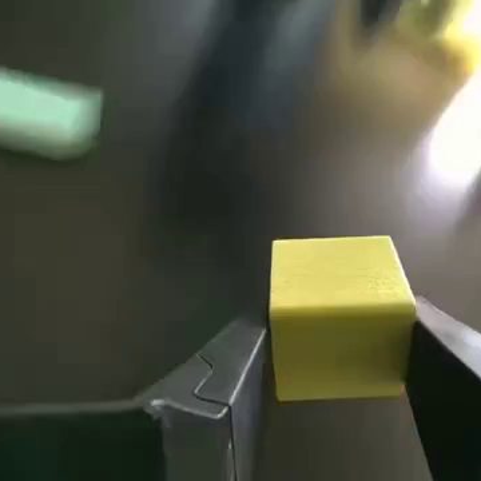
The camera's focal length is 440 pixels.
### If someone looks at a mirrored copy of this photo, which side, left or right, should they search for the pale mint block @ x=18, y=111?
right

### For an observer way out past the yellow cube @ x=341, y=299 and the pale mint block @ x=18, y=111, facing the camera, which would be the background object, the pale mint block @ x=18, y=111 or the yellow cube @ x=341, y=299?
the yellow cube

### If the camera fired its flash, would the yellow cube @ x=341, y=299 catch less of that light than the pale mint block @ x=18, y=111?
no

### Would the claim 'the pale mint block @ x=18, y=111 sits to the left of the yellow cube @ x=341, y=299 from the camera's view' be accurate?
yes

